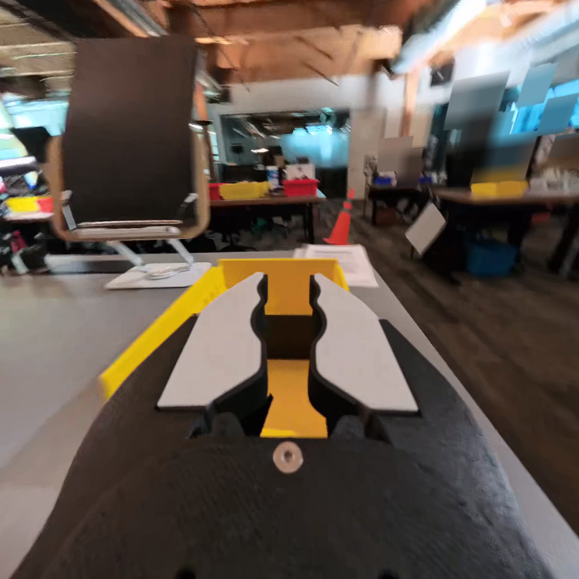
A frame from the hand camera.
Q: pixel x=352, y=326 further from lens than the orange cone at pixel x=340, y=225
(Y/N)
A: N
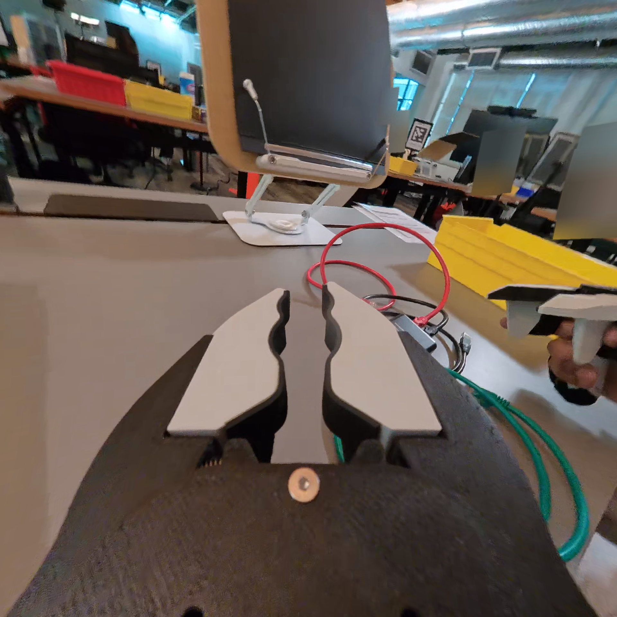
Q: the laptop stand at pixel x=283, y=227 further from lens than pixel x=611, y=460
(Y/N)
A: Y
